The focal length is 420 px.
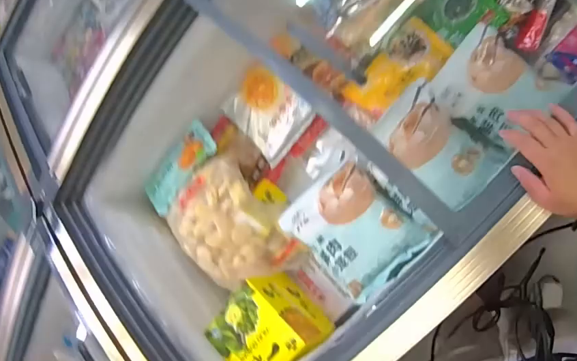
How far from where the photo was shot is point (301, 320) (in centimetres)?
76.3

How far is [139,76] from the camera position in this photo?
0.81 meters

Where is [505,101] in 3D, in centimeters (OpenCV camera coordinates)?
(39.4, -15.7, 69.4)

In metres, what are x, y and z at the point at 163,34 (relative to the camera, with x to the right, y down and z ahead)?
(-0.250, -0.293, 0.776)

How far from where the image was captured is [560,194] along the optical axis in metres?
0.40

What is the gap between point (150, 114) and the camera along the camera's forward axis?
0.89m

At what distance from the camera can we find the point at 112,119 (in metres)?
0.84

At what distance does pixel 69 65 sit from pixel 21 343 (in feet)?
3.03

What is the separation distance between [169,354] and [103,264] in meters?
0.25

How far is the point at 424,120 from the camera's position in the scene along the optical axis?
69.7 centimetres

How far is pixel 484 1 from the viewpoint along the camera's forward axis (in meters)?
0.80

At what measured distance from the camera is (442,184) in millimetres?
649

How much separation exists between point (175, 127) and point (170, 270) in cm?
33.3

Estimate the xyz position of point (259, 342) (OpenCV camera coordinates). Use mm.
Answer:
(-60, 307, 760)

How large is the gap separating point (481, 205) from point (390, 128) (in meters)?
0.29

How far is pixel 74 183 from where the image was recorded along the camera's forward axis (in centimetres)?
88.5
